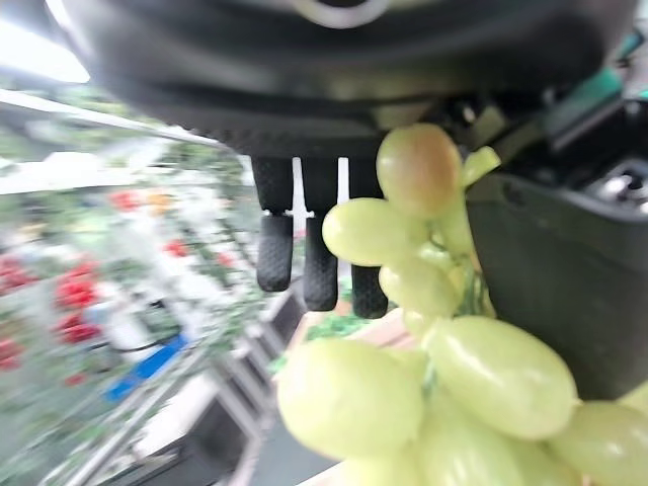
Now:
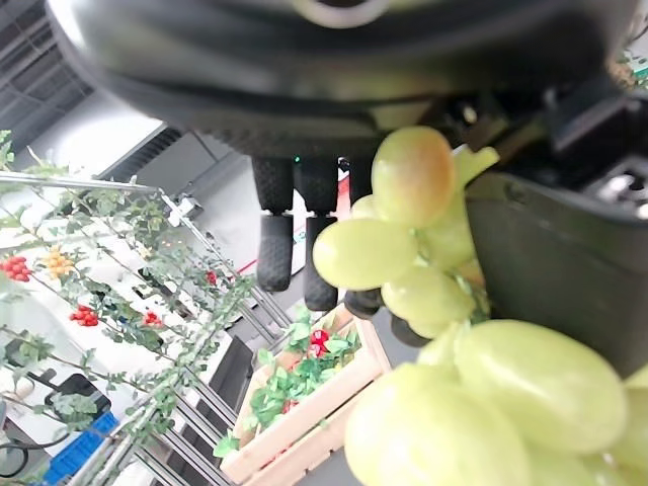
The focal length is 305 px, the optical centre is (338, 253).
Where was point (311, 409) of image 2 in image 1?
hidden
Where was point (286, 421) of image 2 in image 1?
hidden
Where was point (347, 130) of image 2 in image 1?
on the gripper
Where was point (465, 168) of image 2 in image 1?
on the gripper
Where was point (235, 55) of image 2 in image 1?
on the gripper
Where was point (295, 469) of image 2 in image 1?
hidden
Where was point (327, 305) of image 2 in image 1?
on the gripper
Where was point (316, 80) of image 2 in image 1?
on the gripper
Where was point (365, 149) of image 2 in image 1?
on the gripper
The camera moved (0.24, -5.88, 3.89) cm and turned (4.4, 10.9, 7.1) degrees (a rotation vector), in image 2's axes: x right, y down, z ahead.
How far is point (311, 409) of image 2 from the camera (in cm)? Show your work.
Same point in image 1: hidden, so can't triangulate
Depth: about 67.9 cm
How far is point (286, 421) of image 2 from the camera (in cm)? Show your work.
Same point in image 1: hidden, so can't triangulate
Depth: about 68.0 cm
